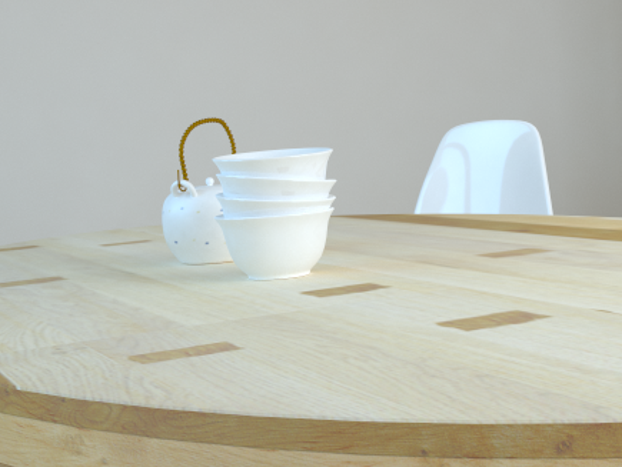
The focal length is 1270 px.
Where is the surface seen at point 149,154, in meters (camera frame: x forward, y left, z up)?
(5.10, 0.63, 0.31)

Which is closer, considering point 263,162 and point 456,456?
point 456,456

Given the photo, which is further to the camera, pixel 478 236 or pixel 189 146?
pixel 189 146

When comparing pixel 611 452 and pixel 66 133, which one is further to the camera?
pixel 66 133

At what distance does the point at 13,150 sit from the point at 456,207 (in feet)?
7.92

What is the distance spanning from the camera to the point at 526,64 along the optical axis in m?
5.74

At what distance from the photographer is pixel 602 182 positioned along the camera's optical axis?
5928 mm

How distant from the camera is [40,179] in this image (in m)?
4.94

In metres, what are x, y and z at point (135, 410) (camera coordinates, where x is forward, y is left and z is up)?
(0.92, 0.12, -0.13)

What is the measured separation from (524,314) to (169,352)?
321mm

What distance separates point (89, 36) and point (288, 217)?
11.8 ft

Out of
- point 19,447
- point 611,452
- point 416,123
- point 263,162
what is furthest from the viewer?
point 416,123

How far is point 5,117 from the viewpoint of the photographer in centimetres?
489

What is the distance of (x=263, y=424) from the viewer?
2.78 ft

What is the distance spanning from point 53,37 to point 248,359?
13.4ft

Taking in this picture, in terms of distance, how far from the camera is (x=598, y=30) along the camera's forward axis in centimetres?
588

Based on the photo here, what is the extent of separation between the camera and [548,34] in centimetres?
578

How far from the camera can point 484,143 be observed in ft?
9.74

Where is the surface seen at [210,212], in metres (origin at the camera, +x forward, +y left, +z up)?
(1.83, 0.14, 0.03)

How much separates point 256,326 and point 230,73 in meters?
4.06

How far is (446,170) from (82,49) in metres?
2.37

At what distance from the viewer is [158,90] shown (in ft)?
16.7

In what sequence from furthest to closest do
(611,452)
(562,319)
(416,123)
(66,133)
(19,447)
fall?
(416,123)
(66,133)
(562,319)
(19,447)
(611,452)
